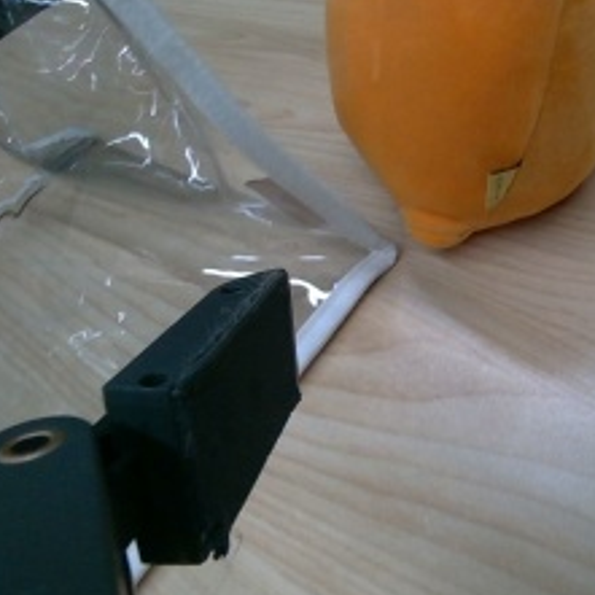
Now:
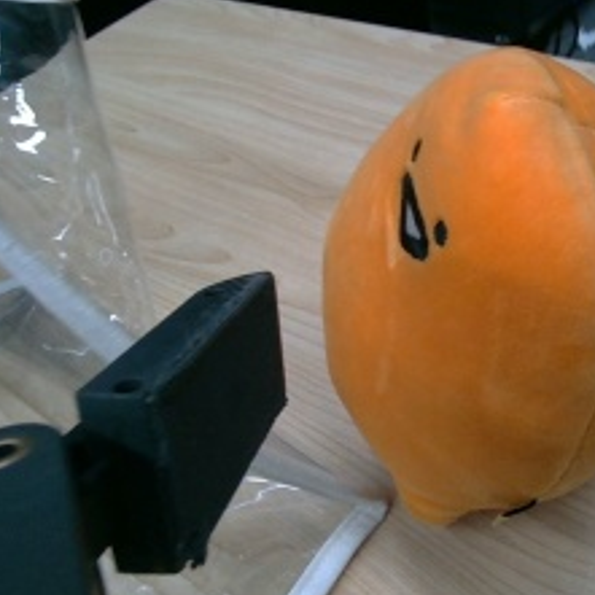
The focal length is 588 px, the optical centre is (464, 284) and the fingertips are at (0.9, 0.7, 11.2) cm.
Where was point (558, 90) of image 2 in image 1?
out of view
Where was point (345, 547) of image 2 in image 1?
[361, 281]
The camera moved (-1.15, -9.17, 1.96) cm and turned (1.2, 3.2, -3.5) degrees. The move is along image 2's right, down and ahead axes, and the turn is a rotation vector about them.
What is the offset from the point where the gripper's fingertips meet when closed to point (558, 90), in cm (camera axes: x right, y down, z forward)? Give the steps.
In image 1: out of view, so can't triangulate
Depth by eye ≈ 14.3 cm
Right of the camera = (x − centre x) × depth ÷ focal length = (558 − 464) × 14.3 ÷ 588 = 2.3 cm
Down from the camera = (y − centre y) × depth ÷ focal length = (90 − 284) × 14.3 ÷ 588 = -4.7 cm
Offset = (right, down, depth) − fingertips = (2.3, -4.7, 14.3) − (0.9, 0.7, 11.2) = (1.4, -5.4, 3.1) cm
Between the fingers? no
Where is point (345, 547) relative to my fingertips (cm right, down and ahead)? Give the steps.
In image 1: (361, 281)
Lens distortion: small
Corrected for the turn = (361, 281) rotated by (-1.2, -3.2, 3.5) degrees = (327, 286)
Disparity in y = 286 − 547 = -261 px
Pixels from centre = 286 − 284 = 2 px
Depth = (focal length × move down − pixels from centre × move ahead) ÷ disparity = (588 × (-9.17) − 2 × 1.96) ÷ (-261) = (-5391.96 − 3.92) ÷ (-261) = -5395.88 ÷ (-261) = 20.7 cm
Right of the camera = (x − centre x) × depth ÷ focal length = (345 − 464) × 20.7 ÷ 588 = -4.2 cm
Down from the camera = (y − centre y) × depth ÷ focal length = (547 − 284) × 20.7 ÷ 588 = 9.3 cm
Offset = (right, down, depth) − fingertips = (-4.2, 9.3, 20.7) − (0.9, 0.7, 11.2) = (-5.1, 8.6, 9.5) cm
Between the fingers? no
